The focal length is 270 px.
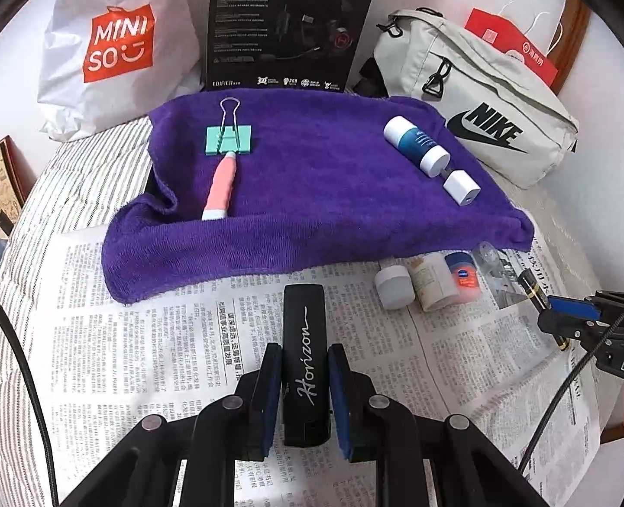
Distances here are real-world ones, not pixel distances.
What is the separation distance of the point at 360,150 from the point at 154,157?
199 millimetres

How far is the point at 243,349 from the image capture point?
0.452 feet

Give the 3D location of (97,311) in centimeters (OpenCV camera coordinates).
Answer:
(-13.8, 3.3, 12.7)

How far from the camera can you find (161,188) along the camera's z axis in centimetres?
15.5

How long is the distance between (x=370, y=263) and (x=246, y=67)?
0.324 metres

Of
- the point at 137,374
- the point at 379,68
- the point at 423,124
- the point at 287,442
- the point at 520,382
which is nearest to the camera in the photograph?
the point at 287,442

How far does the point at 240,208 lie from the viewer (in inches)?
7.47

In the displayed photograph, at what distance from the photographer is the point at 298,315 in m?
0.123

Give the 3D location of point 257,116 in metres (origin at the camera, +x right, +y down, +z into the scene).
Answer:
(-0.058, -0.153, 0.264)

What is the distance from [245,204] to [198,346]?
0.108 m

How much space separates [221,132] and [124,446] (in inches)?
9.38

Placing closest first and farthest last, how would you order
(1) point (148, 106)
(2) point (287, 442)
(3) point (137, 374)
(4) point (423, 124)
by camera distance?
(2) point (287, 442) → (3) point (137, 374) → (1) point (148, 106) → (4) point (423, 124)

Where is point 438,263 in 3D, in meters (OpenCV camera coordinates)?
(0.085, 0.005, 0.163)

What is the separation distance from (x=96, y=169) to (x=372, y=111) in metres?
0.328

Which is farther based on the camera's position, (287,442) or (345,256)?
(345,256)

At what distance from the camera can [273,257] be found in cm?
15.8

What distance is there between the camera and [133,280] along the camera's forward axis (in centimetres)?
13.2

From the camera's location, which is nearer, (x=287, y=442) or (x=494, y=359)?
(x=287, y=442)

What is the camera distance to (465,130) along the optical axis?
31.9 centimetres

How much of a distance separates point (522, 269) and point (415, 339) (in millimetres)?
183

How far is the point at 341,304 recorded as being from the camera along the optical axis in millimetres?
165

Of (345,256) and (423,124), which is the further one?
(423,124)

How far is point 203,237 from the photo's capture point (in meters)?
0.135
